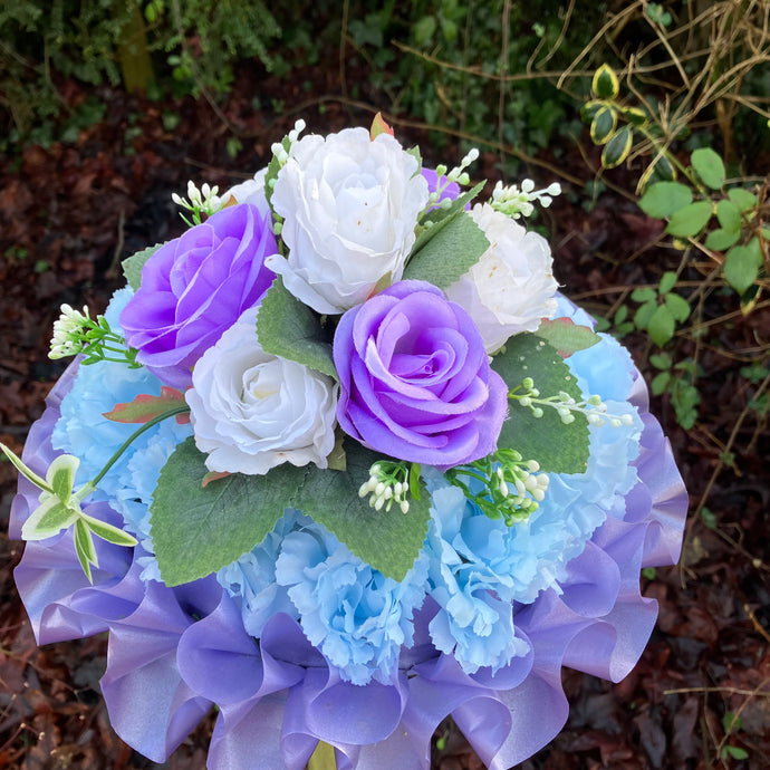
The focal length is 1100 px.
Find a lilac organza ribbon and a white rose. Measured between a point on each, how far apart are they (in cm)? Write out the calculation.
Lilac organza ribbon: pixel (295, 674), depth ≈ 46.7 cm
White rose: pixel (346, 215), depth ≈ 39.3 cm
Gap in the image plane ≈ 18.5 cm
Depth gap = 46.7 - 39.3 = 7.4 cm
Straight-line distance = sqrt(gap in the image plane^2 + depth gap^2) = sqrt(18.5^2 + 7.4^2) = 19.9 cm
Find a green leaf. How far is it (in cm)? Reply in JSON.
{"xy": [213, 513], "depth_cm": 42.6}
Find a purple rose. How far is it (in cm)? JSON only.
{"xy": [416, 377], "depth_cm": 39.6}
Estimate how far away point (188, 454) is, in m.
0.443
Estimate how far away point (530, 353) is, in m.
0.455
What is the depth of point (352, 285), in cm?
40.1
